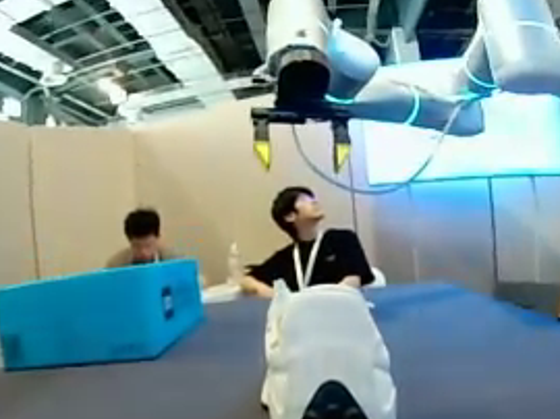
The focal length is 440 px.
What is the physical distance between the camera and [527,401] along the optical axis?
1.007 ft

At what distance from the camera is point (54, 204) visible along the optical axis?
2.560m

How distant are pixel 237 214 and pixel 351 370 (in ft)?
8.498

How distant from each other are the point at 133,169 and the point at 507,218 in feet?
8.053

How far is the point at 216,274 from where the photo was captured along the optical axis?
2765mm

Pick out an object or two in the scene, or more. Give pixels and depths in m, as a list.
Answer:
- shoe (324, 382): 0.194 m

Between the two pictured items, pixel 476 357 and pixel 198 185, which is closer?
pixel 476 357

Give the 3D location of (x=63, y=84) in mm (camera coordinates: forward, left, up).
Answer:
(5747, 3131, 2017)

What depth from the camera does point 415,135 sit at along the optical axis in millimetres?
2197

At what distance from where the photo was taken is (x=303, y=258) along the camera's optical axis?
1.947 metres

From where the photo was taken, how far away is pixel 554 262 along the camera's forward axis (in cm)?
222.0

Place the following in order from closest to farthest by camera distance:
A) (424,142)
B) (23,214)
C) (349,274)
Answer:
(349,274), (424,142), (23,214)

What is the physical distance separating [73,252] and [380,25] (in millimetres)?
5137

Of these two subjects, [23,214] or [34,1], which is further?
[34,1]

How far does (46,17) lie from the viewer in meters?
4.463

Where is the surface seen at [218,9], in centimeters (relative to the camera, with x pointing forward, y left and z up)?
(528.3, 81.0, 265.4)

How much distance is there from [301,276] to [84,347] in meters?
1.343

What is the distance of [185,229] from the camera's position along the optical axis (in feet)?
9.343
